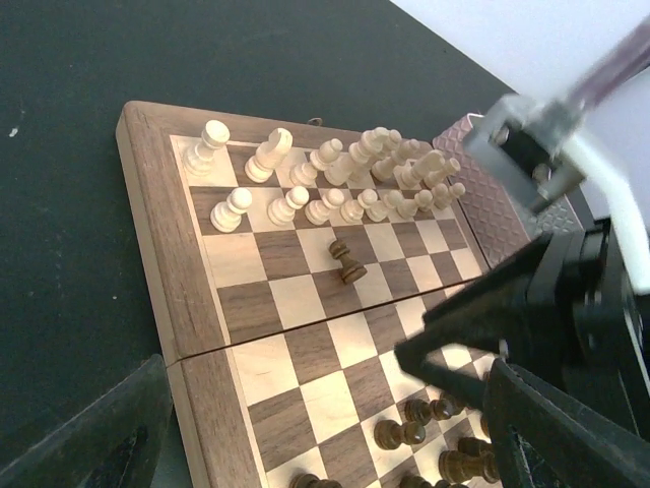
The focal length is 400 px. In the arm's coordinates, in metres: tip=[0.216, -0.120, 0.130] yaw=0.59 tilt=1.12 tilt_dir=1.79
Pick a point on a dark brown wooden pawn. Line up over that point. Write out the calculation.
Dark brown wooden pawn: at (391, 434)
Where the gripper would land: (182, 427)
Offset right in the image ≈ 0.109 m
Offset up in the image ≈ 0.004 m
Image right, in the arm's axes = (cos(yaw), sin(yaw)) = (cos(0.59), sin(0.59)) = (0.831, 0.556)
Image up, in the arm's axes = (-sin(yaw), cos(yaw)) = (-0.556, 0.831)
Move = offset right × image right + offset up × image up = 0.109 × (0.831, 0.556) + 0.004 × (-0.556, 0.831) = (0.088, 0.064) m
Target = tip + move = (0.216, -0.120) + (0.088, 0.064) = (0.304, -0.056) m
Distance to move = √(0.088² + 0.064²) = 0.109 m
Lined up before the move (within 0.02 m)? 0.109 ≥ 0.02, so no
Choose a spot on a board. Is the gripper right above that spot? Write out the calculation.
Board: at (315, 386)
Where the gripper would land: (182, 427)
Offset right in the image ≈ 0.065 m
Offset up in the image ≈ 0.025 m
Image right, in the arm's axes = (cos(yaw), sin(yaw)) = (cos(0.59), sin(0.59)) = (0.831, 0.556)
Image up, in the arm's axes = (-sin(yaw), cos(yaw)) = (-0.556, 0.831)
Move = offset right × image right + offset up × image up = 0.065 × (0.831, 0.556) + 0.025 × (-0.556, 0.831) = (0.040, 0.057) m
Target = tip + move = (0.216, -0.120) + (0.040, 0.057) = (0.256, -0.063) m
Distance to move = √(0.040² + 0.057²) = 0.070 m
Lined up (within 0.02 m)? 0.070 ≥ 0.02, so no
